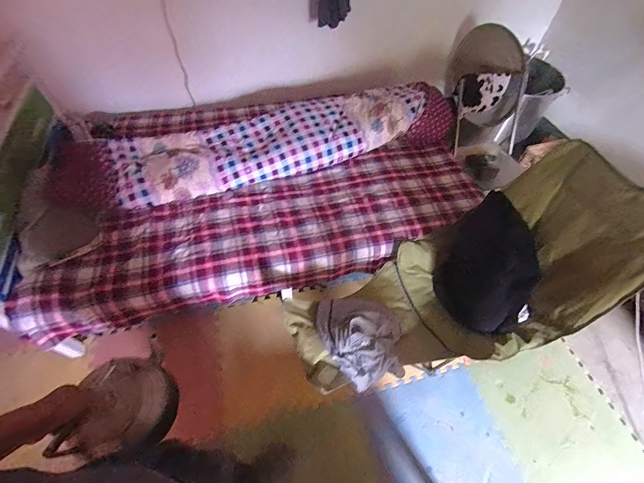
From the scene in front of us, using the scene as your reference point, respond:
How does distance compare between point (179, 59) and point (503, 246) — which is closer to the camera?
point (503, 246)

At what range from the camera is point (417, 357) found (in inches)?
41.48

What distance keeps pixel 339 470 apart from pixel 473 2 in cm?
236.4

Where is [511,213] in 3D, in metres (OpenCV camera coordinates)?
(0.699, -0.102, 1.139)

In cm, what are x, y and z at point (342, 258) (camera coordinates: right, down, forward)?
(8.4, 6.8, 126.5)

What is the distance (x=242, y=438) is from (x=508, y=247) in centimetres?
123.3

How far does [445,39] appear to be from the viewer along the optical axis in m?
1.818

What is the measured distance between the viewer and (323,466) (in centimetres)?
117.7

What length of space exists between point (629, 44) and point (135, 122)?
2.345 metres

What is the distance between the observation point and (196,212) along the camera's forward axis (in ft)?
4.230

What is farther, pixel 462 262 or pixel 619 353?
pixel 619 353

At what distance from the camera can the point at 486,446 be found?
4.036ft

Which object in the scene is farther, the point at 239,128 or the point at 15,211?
the point at 239,128

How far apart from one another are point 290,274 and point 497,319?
2.557 ft

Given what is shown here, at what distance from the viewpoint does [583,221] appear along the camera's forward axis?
1039mm

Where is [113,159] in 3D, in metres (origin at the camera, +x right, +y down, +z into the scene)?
(-0.849, -0.333, 1.255)

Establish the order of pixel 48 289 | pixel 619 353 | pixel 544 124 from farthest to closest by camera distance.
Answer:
pixel 544 124 → pixel 619 353 → pixel 48 289

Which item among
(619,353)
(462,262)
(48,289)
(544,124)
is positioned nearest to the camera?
(48,289)

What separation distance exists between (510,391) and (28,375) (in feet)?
6.510

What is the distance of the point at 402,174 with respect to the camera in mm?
1455

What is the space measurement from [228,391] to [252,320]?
37.6 centimetres

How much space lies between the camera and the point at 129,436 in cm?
66.2

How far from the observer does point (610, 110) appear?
1.541 m
